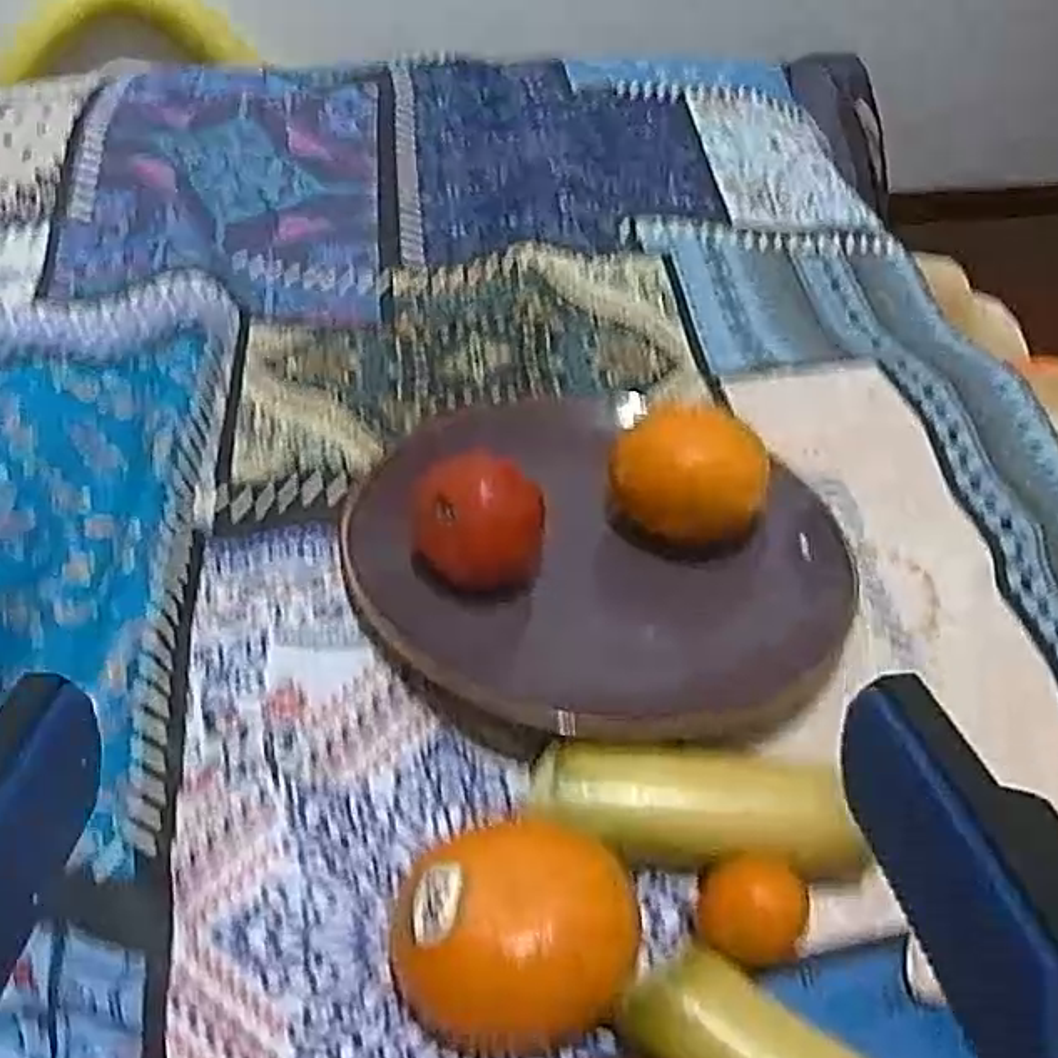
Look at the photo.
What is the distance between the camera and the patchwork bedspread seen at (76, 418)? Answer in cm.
Approx. 42.7 cm
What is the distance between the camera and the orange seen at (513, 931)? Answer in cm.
Approx. 22.8 cm
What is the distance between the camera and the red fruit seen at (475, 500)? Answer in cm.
Approx. 35.5 cm
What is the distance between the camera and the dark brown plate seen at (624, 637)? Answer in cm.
Approx. 35.9 cm
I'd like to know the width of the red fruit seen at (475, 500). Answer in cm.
Approx. 4.6 cm
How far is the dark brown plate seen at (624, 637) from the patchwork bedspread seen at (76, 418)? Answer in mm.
Approx. 251 mm
